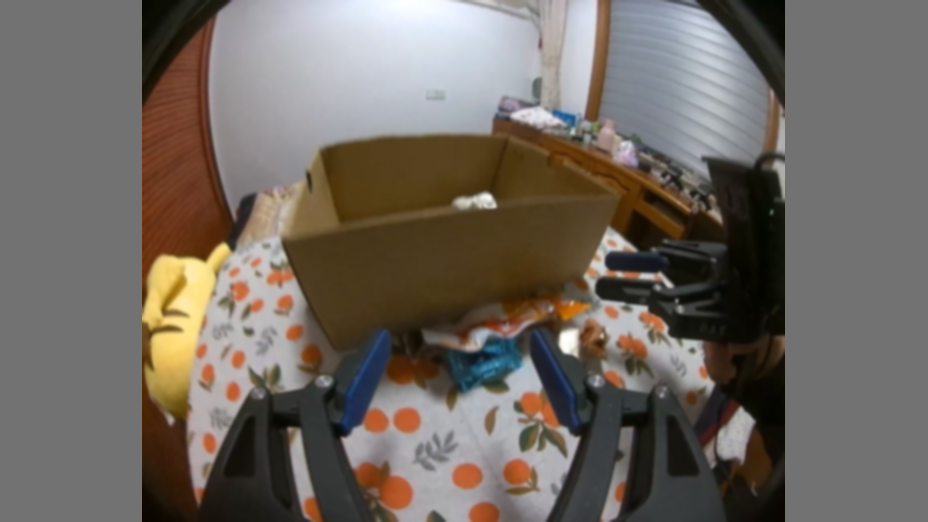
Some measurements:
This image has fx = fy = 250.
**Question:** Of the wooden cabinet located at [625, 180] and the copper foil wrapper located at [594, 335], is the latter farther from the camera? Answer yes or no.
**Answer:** no

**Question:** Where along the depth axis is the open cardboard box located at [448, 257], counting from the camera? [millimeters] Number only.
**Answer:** 171

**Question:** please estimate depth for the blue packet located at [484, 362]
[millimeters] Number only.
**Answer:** 186

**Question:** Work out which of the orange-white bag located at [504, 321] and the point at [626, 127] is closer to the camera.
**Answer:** orange-white bag located at [504, 321]

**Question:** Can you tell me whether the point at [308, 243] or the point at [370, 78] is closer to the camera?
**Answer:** point at [308, 243]

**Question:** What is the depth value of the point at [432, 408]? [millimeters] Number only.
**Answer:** 168

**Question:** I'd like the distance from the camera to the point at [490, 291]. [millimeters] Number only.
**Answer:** 225

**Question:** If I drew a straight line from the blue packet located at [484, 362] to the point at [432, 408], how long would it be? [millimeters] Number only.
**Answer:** 56

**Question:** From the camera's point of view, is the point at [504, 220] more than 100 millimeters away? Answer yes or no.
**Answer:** yes

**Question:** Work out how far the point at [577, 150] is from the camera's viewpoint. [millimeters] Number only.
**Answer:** 1349

